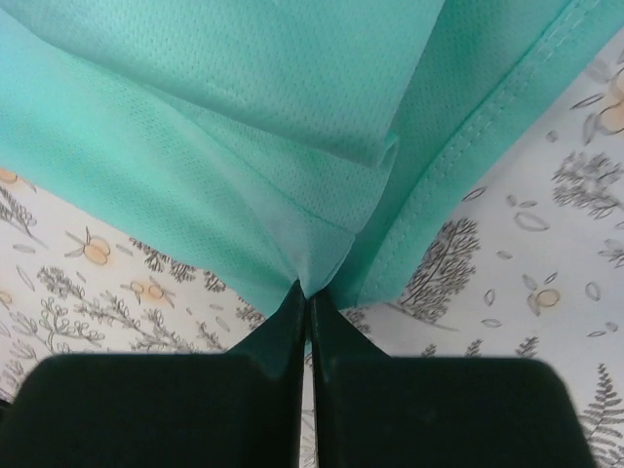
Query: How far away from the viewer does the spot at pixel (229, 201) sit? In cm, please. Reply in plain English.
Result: The depth of the spot at pixel (229, 201) is 13.1cm.
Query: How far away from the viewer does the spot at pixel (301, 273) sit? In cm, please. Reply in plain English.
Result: The depth of the spot at pixel (301, 273) is 12.8cm.
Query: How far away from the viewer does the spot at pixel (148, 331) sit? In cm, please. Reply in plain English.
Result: The depth of the spot at pixel (148, 331) is 18.5cm.
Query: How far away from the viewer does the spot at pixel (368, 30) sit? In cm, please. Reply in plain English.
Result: The depth of the spot at pixel (368, 30) is 8.9cm.
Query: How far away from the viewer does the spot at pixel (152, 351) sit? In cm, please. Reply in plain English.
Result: The depth of the spot at pixel (152, 351) is 19.1cm.
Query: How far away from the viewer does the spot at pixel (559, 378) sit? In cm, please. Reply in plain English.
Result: The depth of the spot at pixel (559, 378) is 3.3cm.
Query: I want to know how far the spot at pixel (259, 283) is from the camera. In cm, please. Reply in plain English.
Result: The camera's distance to the spot at pixel (259, 283) comes out to 14.4cm.
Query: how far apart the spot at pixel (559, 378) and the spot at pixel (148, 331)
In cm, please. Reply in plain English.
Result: The straight-line distance between the spot at pixel (559, 378) and the spot at pixel (148, 331) is 18.5cm.
